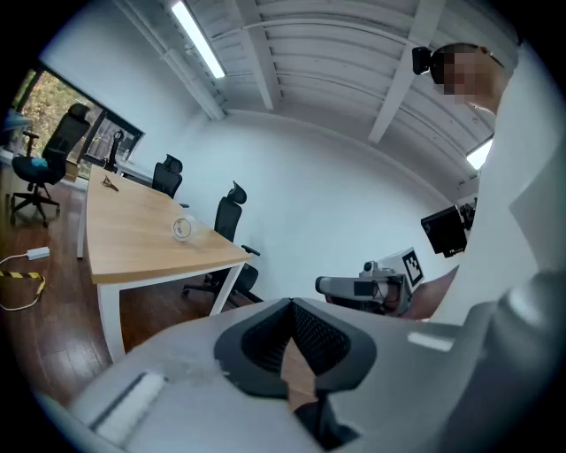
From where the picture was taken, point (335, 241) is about 1511 millimetres away.
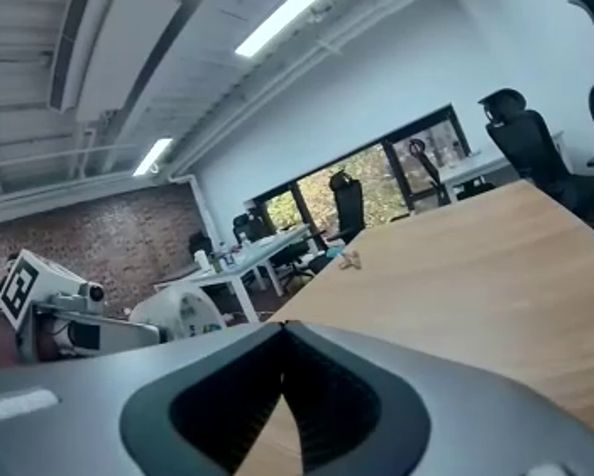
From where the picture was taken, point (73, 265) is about 2963 millimetres away.
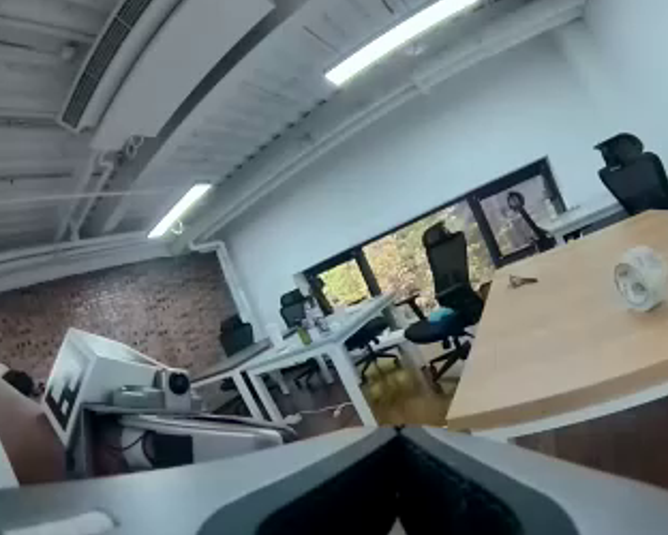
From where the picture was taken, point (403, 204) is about 3341 millimetres away.
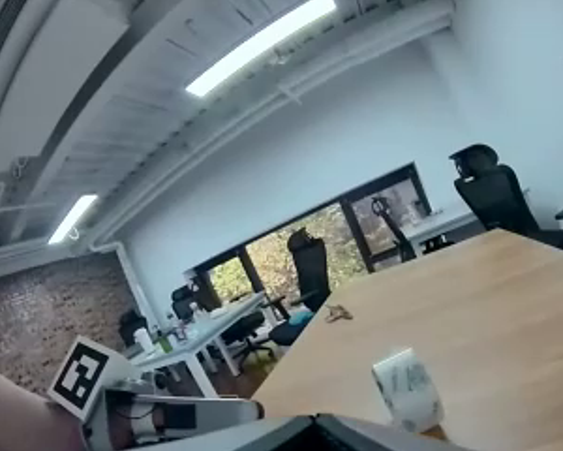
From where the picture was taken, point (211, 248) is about 3681 millimetres away.
